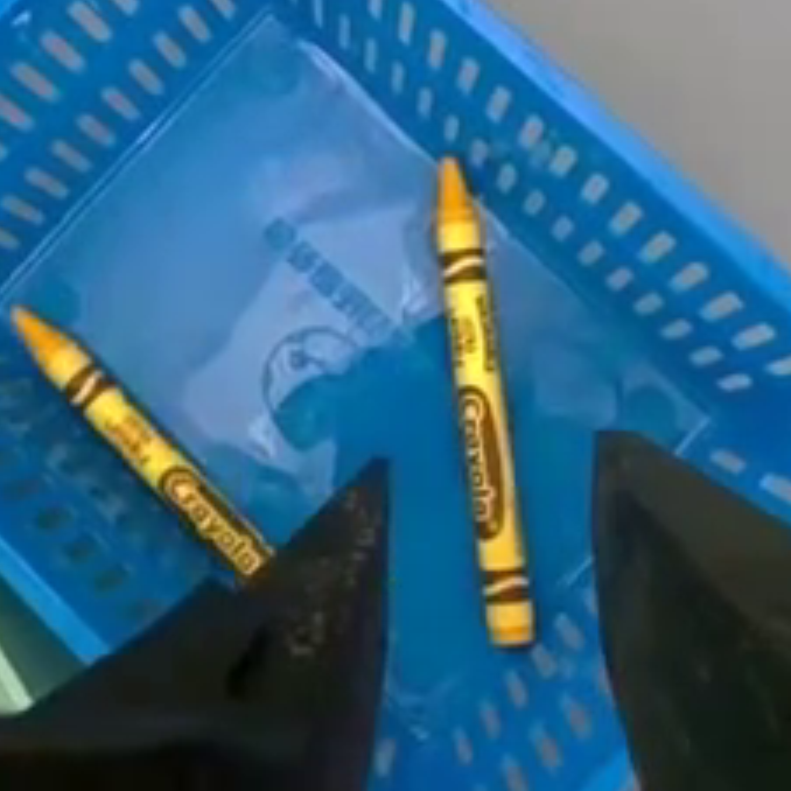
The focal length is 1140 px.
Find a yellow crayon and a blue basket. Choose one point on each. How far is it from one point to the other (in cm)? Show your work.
Yellow crayon: at (481, 414), depth ≈ 21.3 cm
Blue basket: at (141, 166), depth ≈ 22.9 cm
Gap across the image ≈ 8.2 cm
Depth gap = 22.9 - 21.3 = 1.6 cm
Distance = √(gap across the image² + depth gap²) = √(8.2² + 1.6²) = 8.4 cm
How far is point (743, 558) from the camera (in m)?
0.08
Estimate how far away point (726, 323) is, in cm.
18.6
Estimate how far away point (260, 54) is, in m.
0.23
